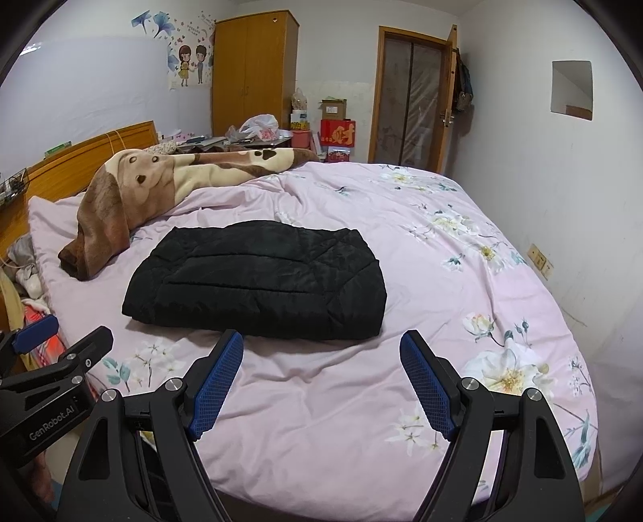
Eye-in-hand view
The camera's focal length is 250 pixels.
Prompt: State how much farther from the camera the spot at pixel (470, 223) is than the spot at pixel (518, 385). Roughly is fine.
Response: 42 cm.

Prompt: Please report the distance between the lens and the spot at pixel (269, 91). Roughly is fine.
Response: 196 cm.

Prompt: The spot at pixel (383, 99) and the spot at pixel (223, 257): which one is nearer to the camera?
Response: The spot at pixel (223, 257).

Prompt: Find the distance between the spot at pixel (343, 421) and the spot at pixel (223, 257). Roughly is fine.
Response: 34 cm.

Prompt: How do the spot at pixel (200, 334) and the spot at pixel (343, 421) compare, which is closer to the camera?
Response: The spot at pixel (343, 421).

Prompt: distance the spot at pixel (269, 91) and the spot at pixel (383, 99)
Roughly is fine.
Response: 142 cm.

